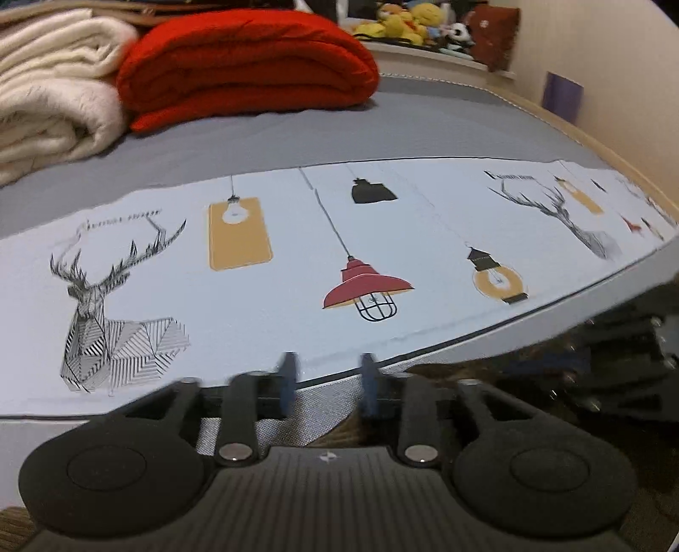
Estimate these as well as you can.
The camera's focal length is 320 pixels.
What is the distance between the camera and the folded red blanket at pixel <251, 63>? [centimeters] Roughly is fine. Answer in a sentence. The range from the camera to the folded red blanket at pixel <251, 63> is 52 cm.
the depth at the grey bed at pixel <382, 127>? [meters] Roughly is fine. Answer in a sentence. In this image, the depth of the grey bed at pixel <382, 127> is roughly 0.58 m.
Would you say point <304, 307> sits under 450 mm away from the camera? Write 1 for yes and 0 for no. 1
